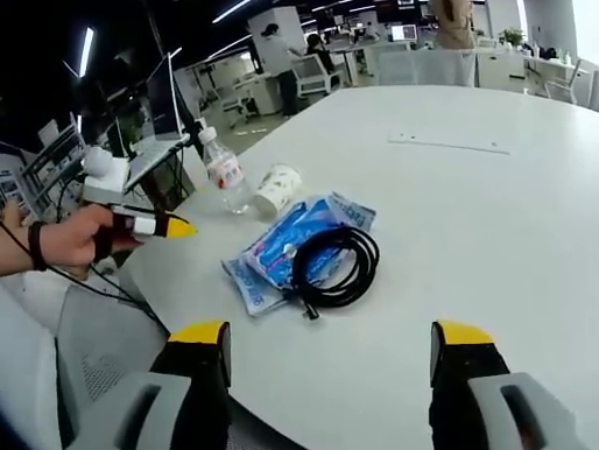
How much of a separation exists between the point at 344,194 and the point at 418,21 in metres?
3.436

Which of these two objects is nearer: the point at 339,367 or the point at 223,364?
the point at 223,364

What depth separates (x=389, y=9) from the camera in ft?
7.152

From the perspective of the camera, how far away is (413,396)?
0.550 feet

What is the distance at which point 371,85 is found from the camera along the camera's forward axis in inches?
154.69

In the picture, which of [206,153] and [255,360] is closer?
[255,360]

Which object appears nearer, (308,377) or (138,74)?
(308,377)

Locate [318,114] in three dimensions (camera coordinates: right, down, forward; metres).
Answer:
(0.065, -0.406, 0.843)

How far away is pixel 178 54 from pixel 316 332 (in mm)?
6286

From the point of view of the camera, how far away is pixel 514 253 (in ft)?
0.729

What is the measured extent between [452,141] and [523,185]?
0.684 feet

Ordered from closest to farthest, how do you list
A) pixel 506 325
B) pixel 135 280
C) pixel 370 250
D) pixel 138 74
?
pixel 506 325
pixel 370 250
pixel 135 280
pixel 138 74

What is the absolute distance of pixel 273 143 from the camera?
74.2 cm

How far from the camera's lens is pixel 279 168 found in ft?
1.446

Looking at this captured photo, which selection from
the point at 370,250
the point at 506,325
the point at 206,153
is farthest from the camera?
the point at 206,153

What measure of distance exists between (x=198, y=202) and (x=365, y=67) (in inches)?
232.40

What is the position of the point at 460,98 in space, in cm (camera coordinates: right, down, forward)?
(56.0, -44.6, 64.5)

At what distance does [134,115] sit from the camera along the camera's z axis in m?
4.147

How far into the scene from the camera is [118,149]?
1156mm

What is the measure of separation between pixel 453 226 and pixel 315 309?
219 millimetres

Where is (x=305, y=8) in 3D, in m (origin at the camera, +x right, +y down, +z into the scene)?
(-0.005, -5.045, 4.108)

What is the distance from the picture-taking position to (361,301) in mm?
266

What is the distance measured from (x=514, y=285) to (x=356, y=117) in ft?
2.198
